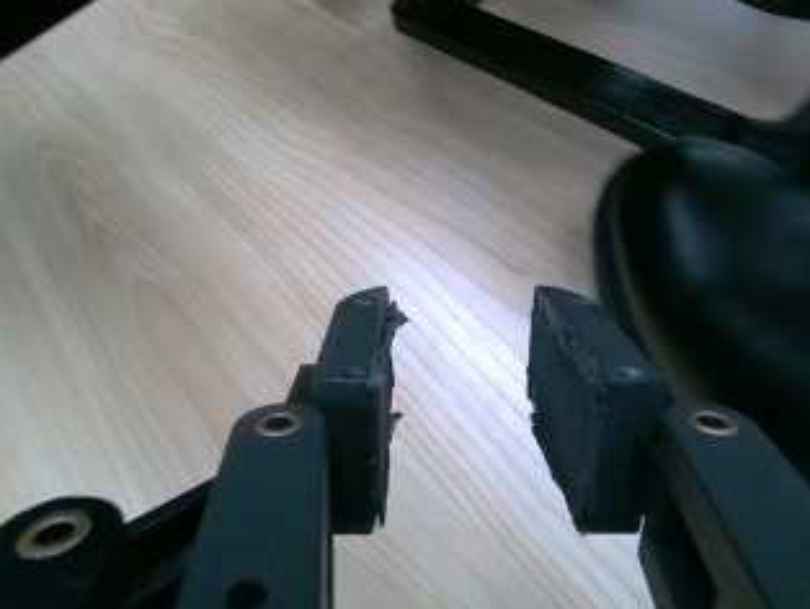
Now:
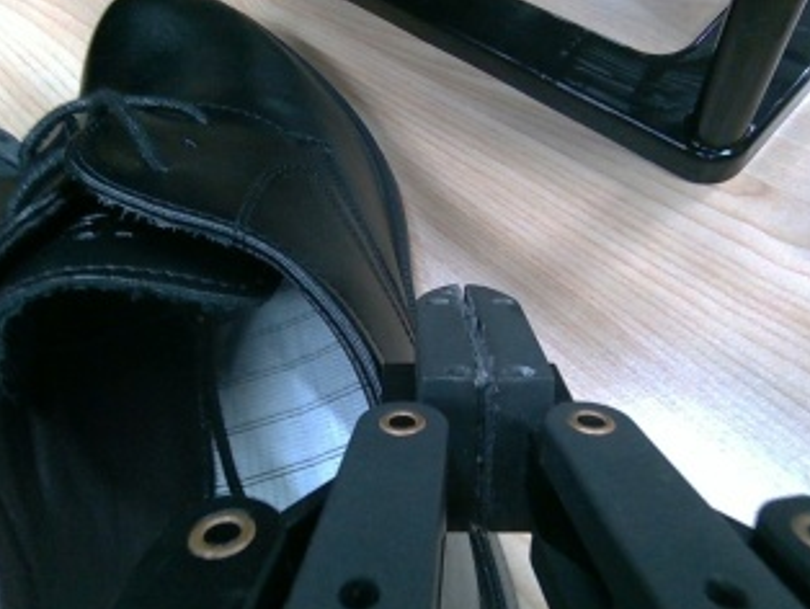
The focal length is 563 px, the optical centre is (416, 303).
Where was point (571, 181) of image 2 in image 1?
hidden
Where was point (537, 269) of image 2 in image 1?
hidden
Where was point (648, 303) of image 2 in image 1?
hidden
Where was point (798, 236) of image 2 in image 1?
out of view
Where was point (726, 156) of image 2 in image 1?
out of view
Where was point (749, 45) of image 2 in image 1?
out of view
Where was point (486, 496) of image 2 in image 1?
moved
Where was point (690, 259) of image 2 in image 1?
hidden
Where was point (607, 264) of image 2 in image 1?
hidden
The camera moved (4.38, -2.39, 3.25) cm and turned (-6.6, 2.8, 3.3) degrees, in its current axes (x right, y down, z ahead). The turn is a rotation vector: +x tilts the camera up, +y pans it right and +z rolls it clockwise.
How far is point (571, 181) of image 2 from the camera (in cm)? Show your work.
Same point in image 1: hidden, so can't triangulate
Depth by eye ≈ 19.6 cm
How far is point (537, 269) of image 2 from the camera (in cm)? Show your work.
Same point in image 1: hidden, so can't triangulate
Depth by eye ≈ 18.5 cm
